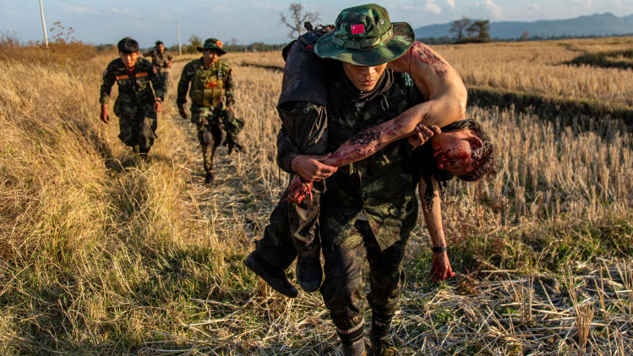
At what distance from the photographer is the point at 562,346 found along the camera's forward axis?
266cm

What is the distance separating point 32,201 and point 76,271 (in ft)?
3.26

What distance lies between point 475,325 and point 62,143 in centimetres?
545

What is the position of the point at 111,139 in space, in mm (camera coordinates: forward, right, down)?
(7812, -3505, -650)

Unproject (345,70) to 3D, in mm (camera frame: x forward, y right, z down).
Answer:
(2119, 140, -515)

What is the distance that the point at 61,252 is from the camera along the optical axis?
3.97 meters

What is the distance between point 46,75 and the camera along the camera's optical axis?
10.0 meters

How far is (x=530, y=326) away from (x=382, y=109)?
1.93 m

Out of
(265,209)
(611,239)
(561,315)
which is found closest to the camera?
(561,315)

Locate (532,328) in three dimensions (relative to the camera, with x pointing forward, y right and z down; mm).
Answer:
(2871, 1458, 1018)

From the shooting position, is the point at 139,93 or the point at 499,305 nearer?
the point at 499,305

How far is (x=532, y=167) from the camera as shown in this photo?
5.49 m

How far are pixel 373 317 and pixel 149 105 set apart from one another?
5.50 metres

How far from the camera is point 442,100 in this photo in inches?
78.5

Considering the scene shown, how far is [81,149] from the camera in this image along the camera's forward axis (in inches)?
250

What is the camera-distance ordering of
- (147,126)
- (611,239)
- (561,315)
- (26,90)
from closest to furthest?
(561,315) < (611,239) < (147,126) < (26,90)

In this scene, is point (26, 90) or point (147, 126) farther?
point (26, 90)

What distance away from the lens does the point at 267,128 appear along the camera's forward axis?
8786 mm

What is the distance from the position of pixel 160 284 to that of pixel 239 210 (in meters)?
2.04

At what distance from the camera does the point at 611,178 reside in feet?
16.8

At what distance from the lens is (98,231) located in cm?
433

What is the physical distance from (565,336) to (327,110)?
2.17m

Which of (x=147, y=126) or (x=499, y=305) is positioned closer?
(x=499, y=305)
